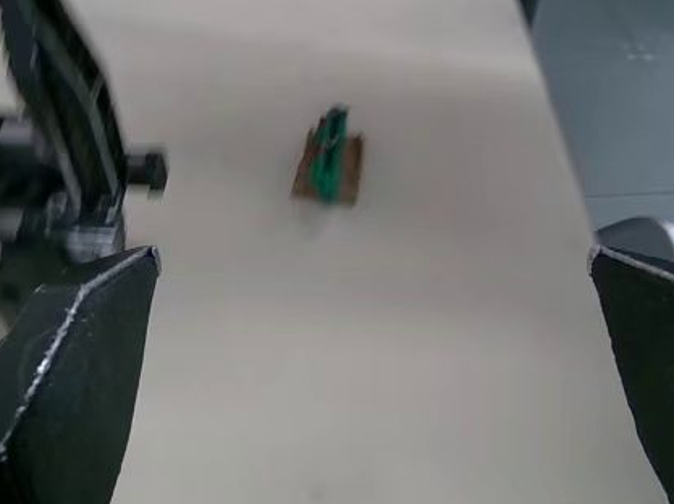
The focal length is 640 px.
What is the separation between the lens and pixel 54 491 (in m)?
0.065

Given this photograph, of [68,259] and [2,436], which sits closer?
[2,436]

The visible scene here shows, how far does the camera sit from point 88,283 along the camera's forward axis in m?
0.076

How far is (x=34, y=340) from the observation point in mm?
67

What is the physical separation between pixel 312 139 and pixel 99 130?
0.429ft

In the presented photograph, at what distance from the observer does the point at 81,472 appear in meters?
0.071

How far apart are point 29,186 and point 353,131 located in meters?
0.149

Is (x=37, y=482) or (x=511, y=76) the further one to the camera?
(x=511, y=76)

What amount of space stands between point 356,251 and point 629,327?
168 mm

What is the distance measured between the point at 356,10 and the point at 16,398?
0.330 meters

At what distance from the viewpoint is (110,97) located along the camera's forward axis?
169 millimetres

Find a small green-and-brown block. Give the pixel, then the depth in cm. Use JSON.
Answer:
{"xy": [332, 159], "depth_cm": 26.7}

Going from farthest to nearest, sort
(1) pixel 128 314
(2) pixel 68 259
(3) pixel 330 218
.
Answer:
(3) pixel 330 218 > (2) pixel 68 259 > (1) pixel 128 314

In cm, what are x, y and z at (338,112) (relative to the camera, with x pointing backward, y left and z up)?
(-27.6, 0.0, 6.1)

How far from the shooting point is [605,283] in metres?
0.097

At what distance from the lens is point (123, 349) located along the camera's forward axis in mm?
84

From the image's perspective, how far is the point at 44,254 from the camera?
173 millimetres

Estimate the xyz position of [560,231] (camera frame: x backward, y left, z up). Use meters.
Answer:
(-0.263, -0.091, 0.009)
